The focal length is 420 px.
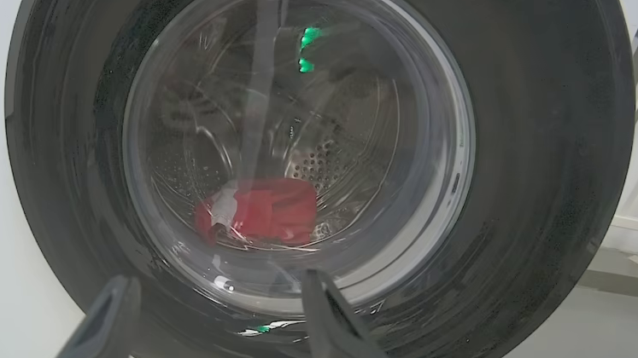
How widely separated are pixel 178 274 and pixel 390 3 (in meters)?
0.301

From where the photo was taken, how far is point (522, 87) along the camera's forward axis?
1.129ft

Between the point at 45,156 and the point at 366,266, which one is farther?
the point at 366,266

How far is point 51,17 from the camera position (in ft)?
0.900

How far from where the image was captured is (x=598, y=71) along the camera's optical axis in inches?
12.29

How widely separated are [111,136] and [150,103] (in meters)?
0.047

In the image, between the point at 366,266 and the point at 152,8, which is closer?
the point at 152,8

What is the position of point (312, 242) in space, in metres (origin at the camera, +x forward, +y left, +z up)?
(0.485, 0.008, -0.074)

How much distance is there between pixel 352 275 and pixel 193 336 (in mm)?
175

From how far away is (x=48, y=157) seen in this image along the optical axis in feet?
1.008

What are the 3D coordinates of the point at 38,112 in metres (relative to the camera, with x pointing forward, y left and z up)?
(0.292, 0.218, 0.055)

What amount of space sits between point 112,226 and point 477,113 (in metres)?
0.327

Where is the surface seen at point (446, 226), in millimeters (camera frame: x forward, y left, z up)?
(395, -111, -43)

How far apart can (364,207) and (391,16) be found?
0.193m

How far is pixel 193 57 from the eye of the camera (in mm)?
364

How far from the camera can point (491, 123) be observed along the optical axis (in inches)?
14.24

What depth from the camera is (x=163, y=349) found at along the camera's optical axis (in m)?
0.372

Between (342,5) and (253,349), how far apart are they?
0.320 m

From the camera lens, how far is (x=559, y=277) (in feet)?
1.132

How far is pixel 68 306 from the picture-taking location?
1.273 ft
